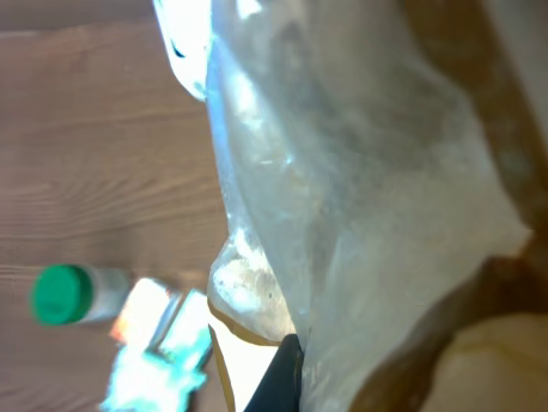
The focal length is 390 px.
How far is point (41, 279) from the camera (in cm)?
43.0
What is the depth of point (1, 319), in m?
0.547
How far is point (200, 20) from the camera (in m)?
0.441
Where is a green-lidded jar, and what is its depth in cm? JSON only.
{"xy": [80, 292], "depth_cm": 41.8}
